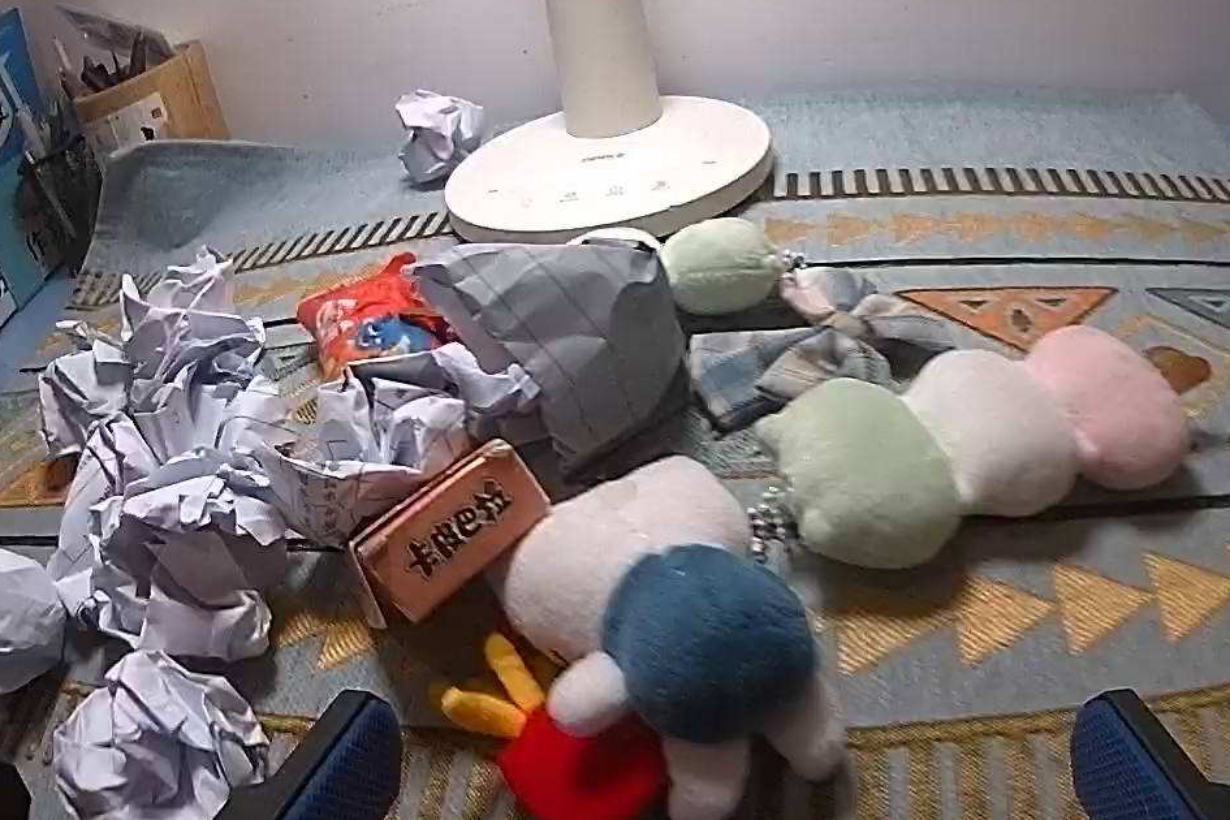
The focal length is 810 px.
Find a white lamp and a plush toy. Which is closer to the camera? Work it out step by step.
White lamp: at (625, 152), depth ≈ 34.4 cm
Plush toy: at (639, 581), depth ≈ 14.3 cm
Compare the depths: 14.3 < 34.4
Closer to the camera: plush toy
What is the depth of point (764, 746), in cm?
15.9
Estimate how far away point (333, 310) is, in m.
0.25
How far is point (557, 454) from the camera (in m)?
0.21
